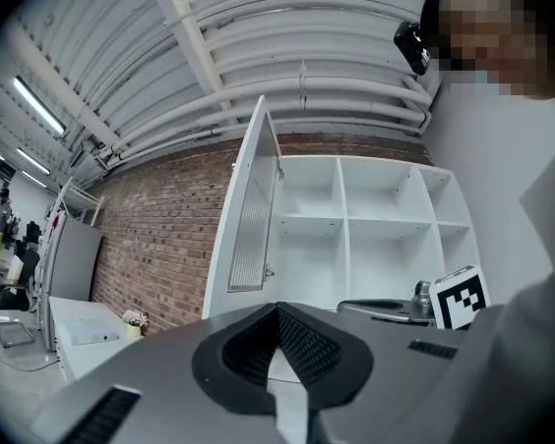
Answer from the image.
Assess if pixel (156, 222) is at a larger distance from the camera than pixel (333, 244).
Yes.
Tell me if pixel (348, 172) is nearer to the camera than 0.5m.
No.
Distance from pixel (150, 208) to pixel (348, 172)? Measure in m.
1.61
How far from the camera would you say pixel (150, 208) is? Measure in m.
1.12
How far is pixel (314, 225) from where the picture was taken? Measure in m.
0.60
